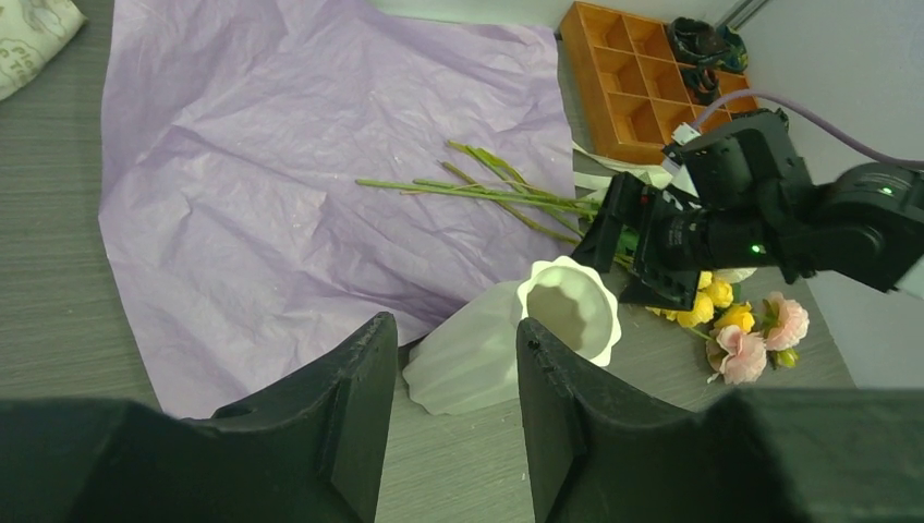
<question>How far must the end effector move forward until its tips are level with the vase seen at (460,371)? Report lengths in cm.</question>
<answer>8.0 cm</answer>
